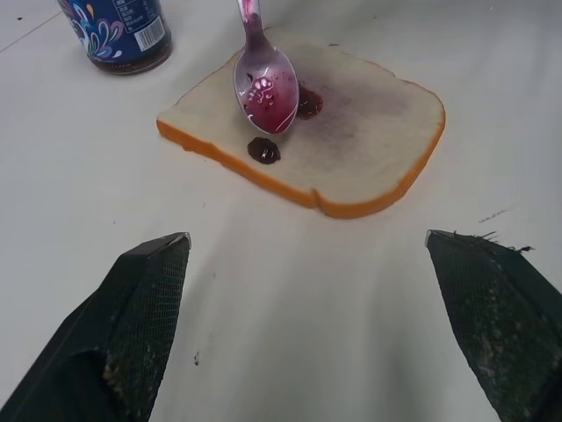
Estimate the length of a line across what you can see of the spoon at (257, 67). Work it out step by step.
Actual size ≈ 2.7 cm
Endpoints: (234, 67), (292, 67)
Size in pixels = 292 − 234 = 58 px
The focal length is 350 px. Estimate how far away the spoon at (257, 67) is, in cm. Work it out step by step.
Distance = focal length × actual size ÷ size in pixels = 350 × 2.7 ÷ 58 = 16.3 cm
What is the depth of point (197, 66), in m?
0.241
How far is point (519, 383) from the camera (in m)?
0.063
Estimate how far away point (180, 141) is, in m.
0.199
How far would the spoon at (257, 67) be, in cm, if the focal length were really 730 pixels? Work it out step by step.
Distance = focal length × actual size ÷ size in pixels = 730 × 2.7 ÷ 58 = 34.0 cm
